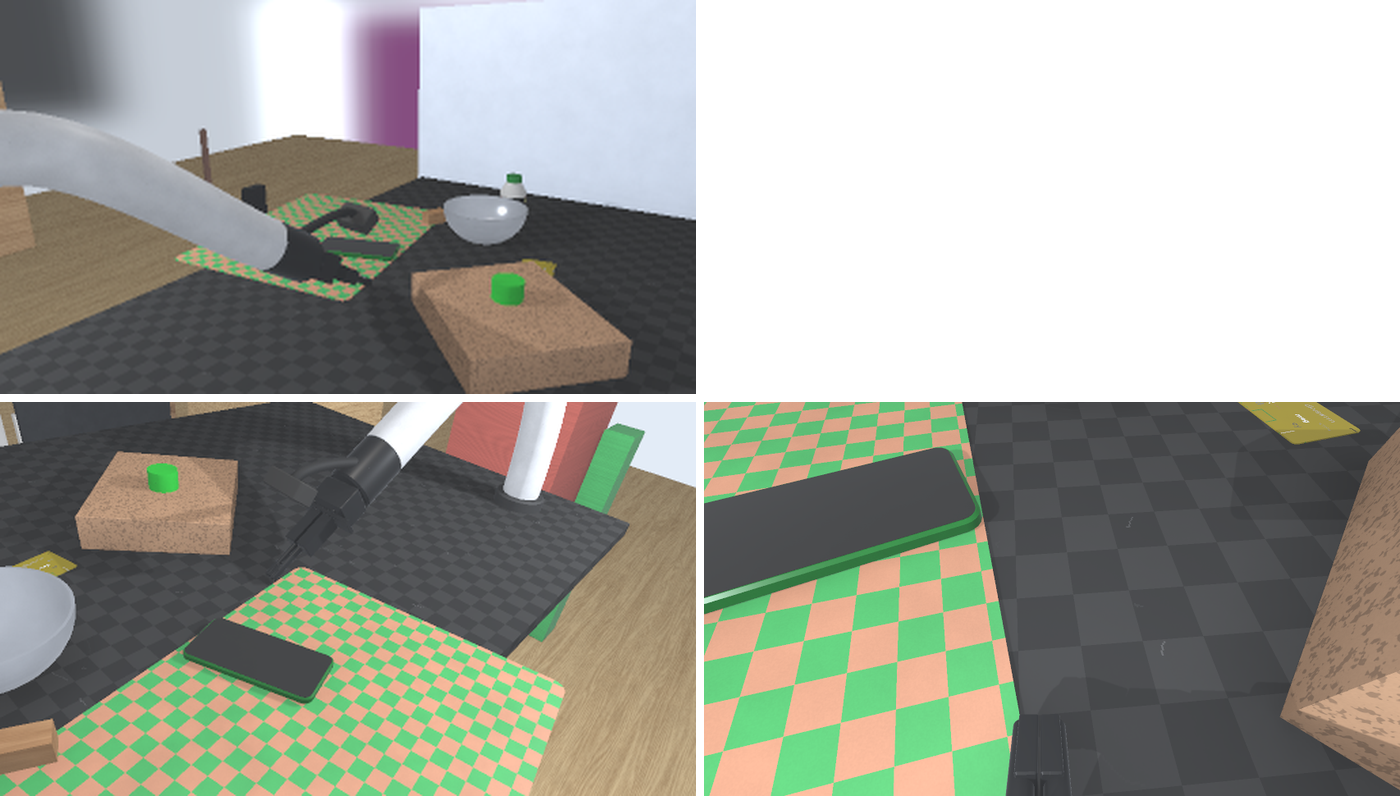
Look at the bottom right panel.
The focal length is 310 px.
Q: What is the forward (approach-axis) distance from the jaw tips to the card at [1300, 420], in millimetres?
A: Around 168 millimetres to go.
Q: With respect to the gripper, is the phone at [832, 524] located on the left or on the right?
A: It's left for the phone at [832, 524].
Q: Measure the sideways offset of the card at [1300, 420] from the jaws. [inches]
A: 7.2 inches right, more or less.
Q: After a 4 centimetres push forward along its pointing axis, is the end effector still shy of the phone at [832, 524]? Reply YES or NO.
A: YES
